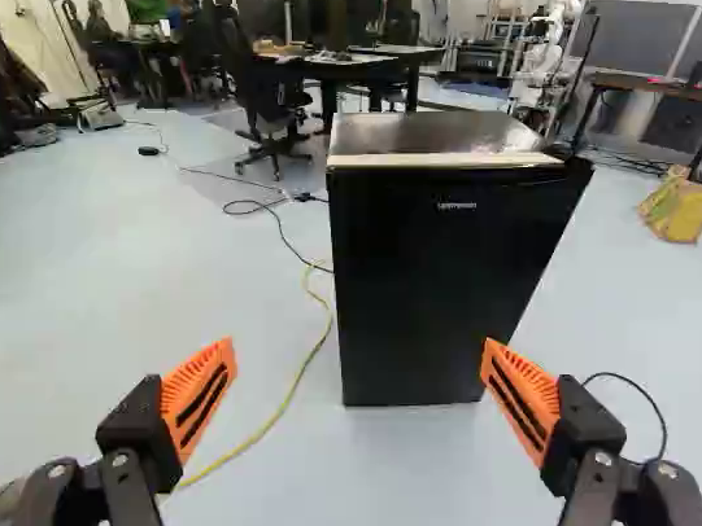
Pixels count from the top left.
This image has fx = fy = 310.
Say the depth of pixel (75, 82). Somewhere near 4970 millimetres.
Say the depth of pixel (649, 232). Somewhere near 1821 millimetres.
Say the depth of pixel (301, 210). Somewhere near 2069 millimetres.
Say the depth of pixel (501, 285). Somewhere near 672 millimetres.
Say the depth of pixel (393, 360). Somewhere near 835 millimetres.
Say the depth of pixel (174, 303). Somewhere near 1393 millimetres.
